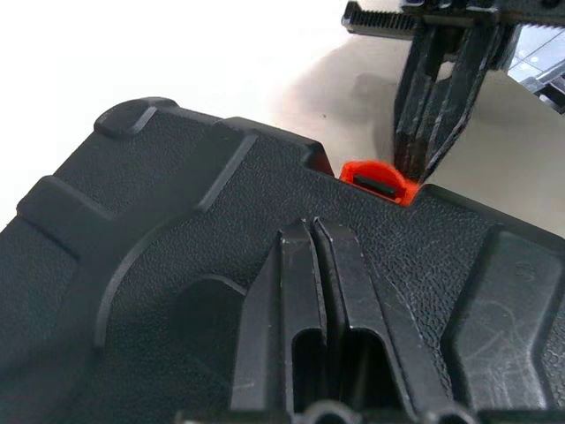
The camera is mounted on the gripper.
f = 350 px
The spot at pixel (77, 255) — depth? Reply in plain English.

The estimated depth of the spot at pixel (77, 255) from the camera is 5.0 inches.

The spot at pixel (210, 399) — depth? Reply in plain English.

The estimated depth of the spot at pixel (210, 399) from the camera is 3.5 inches.

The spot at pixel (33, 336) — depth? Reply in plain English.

The estimated depth of the spot at pixel (33, 336) from the camera is 4.7 inches.

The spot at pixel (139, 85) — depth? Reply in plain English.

The estimated depth of the spot at pixel (139, 85) from the camera is 9.1 inches.

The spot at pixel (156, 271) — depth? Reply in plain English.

The estimated depth of the spot at pixel (156, 271) from the camera is 4.5 inches.

